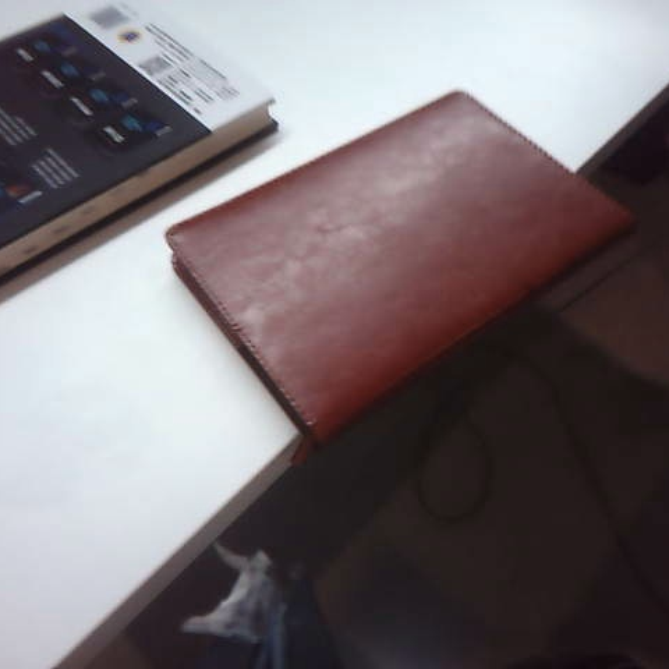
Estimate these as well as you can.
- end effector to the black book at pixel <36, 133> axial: 32.2 centimeters
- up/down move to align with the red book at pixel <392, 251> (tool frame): down 4.3 centimeters
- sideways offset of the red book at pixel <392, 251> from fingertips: right 3.4 centimeters
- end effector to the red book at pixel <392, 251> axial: 24.9 centimeters
